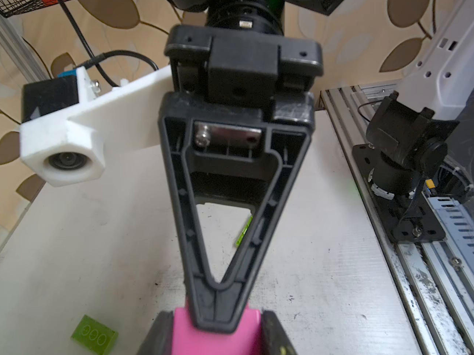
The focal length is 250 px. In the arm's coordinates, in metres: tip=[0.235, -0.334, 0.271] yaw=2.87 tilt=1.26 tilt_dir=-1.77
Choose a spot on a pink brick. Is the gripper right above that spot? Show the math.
Pink brick: pixel (215, 351)
Where the gripper would land: (216, 324)
Gap right in the picture ≈ 0.002 m
Gap up in the picture ≈ -0.011 m
Picture right, in the arm's axes = (cos(yaw), sin(yaw)) = (cos(2.87), sin(2.87)) = (-0.963, 0.268)
Picture up, in the arm's axes = (-sin(yaw), cos(yaw)) = (-0.268, -0.963)
Move = gap right × picture right + gap up × picture up = 0.002 × (-0.963, 0.268) + (-0.011) × (-0.268, -0.963) = (0.001, 0.011) m
Goal = tip + move = (0.235, -0.334) + (0.001, 0.011) = (0.236, -0.323) m
Distance to move = √(0.001² + 0.011²) = 0.011 m
Lined up (within 0.02 m)? 0.011 < 0.02, so yes
